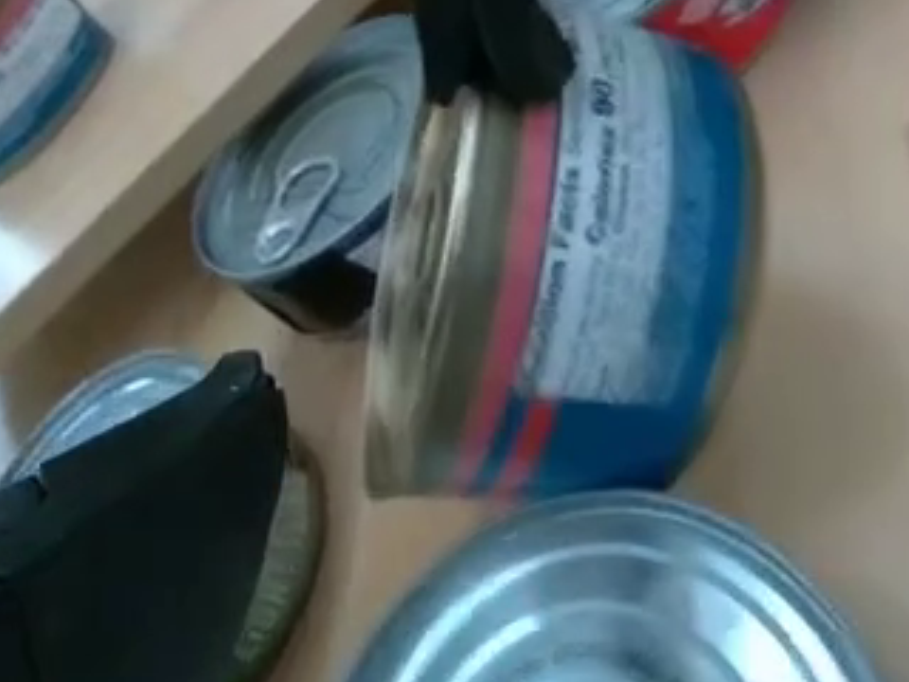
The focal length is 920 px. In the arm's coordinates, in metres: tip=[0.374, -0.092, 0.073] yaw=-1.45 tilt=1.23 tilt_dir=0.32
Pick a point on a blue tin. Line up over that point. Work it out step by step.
Blue tin: at (561, 294)
Going straight down, the gripper lands at: (696, 514)
Offset right in the picture ~ -0.003 m
Offset up in the picture ~ 0.014 m
Picture right, in the arm's axes = (cos(yaw), sin(yaw)) = (cos(-1.45), sin(-1.45)) = (0.121, -0.993)
Picture up, in the arm's axes = (-sin(yaw), cos(yaw)) = (0.993, 0.121)
Move = offset right * picture right + offset up * picture up = -0.003 * (0.121, -0.993) + 0.014 * (0.993, 0.121) = (0.014, 0.005) m
Goal = tip + move = (0.374, -0.092) + (0.014, 0.005) = (0.388, -0.087) m
Distance to move = sqrt(0.014**2 + 0.005**2) = 0.015 m
Lined up before the move (within 0.02 m)? 0.015 < 0.02, so yes
